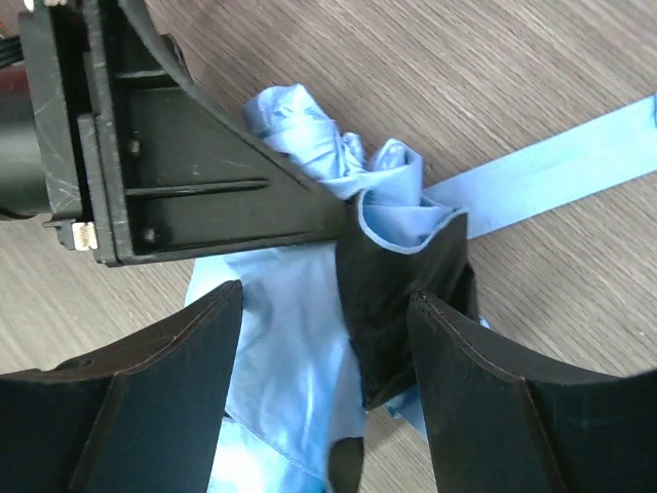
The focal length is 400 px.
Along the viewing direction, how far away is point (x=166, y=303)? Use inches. Maybe 9.4 inches.
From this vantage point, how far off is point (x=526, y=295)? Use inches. It's roughly 7.4 inches from the lens.
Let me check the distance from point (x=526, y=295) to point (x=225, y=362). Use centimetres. Just about 13.9 centimetres.
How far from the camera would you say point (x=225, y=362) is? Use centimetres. Maybe 12.8 centimetres.
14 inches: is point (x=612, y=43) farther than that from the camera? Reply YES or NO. NO.
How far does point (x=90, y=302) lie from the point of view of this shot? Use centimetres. Roughly 25.6 centimetres from the viewpoint.
